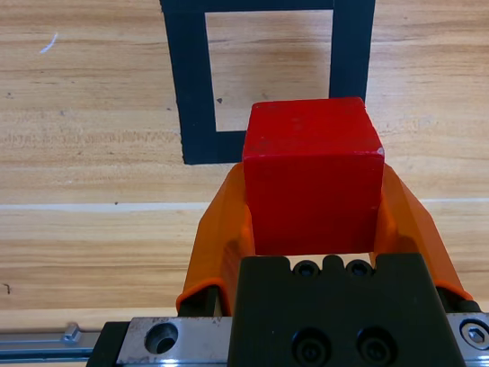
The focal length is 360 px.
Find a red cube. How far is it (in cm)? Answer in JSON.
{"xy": [315, 151], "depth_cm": 10.0}
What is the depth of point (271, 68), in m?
0.18
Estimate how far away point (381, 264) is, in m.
0.08
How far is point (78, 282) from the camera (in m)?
0.25
